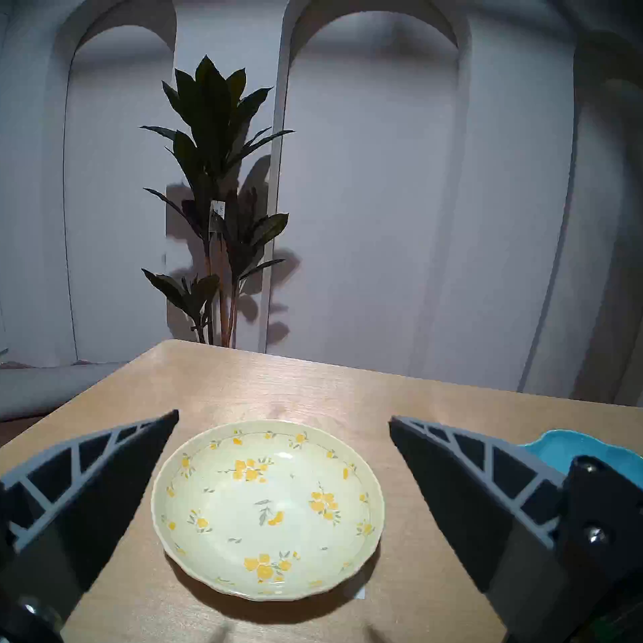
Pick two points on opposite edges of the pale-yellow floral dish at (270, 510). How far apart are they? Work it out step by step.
Real size ≈ 17.2 cm
Edge pixels: (151, 510), (384, 510)
Size in the image = 384 - 151 = 233 px
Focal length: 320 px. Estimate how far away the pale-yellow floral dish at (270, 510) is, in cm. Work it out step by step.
Depth = focal length * real size / size in the image = 320 * 17.2 / 233 = 23.6 cm
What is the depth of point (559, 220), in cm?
123.3
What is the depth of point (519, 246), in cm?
129.7
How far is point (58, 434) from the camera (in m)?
0.326
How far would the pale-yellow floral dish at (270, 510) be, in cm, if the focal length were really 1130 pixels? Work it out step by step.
Depth = focal length * real size / size in the image = 1130 * 17.2 / 233 = 83.4 cm
